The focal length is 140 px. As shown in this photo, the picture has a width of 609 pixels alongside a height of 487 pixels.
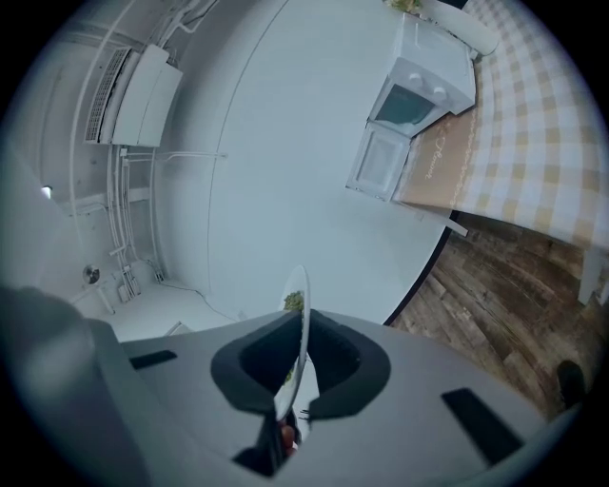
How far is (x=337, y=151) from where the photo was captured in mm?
889

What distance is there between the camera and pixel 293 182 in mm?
1007

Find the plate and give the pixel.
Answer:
[305, 321]

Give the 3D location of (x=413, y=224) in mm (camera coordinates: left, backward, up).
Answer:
(-838, -940, 118)

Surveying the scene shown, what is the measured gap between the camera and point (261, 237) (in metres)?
1.194

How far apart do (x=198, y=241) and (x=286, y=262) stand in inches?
40.11

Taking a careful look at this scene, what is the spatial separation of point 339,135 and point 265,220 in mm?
836

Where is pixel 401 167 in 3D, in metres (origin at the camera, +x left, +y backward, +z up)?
(-0.475, -0.579, 0.354)

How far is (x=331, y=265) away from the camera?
3.806 feet

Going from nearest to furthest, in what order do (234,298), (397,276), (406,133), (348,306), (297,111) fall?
(406,133) → (297,111) → (397,276) → (348,306) → (234,298)

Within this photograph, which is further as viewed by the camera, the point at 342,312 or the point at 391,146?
the point at 342,312

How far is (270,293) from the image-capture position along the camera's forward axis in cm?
137.0

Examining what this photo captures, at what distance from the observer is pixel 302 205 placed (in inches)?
41.36

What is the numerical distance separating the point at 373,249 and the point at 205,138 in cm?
176.9

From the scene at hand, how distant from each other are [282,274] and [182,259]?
137.4cm

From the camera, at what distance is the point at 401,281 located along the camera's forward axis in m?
1.095

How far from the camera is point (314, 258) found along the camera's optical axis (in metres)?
1.165

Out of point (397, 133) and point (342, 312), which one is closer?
point (397, 133)
